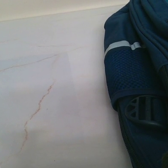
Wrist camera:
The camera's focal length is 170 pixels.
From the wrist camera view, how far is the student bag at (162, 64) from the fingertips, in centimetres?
11.1 cm.
